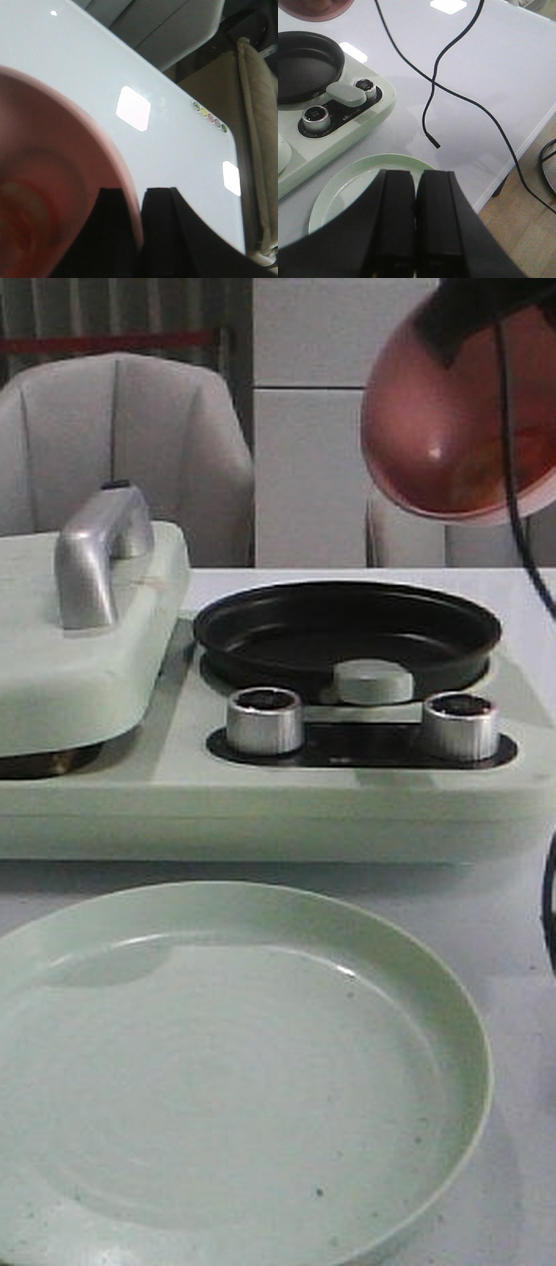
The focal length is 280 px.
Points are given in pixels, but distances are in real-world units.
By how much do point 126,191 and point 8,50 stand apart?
366mm

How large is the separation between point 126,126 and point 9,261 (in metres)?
0.37

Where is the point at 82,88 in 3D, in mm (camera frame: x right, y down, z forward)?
(-95, -84, 469)

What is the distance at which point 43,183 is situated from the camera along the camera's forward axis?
16.5 centimetres

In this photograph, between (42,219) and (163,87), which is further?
(163,87)

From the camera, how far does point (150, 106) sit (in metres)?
0.59

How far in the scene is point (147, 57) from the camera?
77.2cm

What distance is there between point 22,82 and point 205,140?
0.61 metres

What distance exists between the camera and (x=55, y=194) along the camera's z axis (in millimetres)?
163

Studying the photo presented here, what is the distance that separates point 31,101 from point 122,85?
1.375 feet

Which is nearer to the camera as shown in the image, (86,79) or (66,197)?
(66,197)

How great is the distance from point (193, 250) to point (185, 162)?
0.54m

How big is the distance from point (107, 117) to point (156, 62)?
357 mm

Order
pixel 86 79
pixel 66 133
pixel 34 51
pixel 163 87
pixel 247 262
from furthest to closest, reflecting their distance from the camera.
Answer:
1. pixel 163 87
2. pixel 86 79
3. pixel 34 51
4. pixel 66 133
5. pixel 247 262

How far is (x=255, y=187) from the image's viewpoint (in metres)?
0.97

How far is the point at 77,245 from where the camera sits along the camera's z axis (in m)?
0.08

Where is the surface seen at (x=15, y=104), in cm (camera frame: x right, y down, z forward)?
(-6.1, -1.7, 14.1)

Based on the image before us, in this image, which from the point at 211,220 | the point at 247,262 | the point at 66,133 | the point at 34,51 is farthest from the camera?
the point at 211,220

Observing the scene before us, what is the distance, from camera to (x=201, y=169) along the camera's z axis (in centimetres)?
64.2

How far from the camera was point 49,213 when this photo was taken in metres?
0.16

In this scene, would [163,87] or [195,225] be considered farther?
[163,87]

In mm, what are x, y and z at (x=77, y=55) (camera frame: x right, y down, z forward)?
(-107, -145, 491)

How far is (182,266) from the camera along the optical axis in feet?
0.25
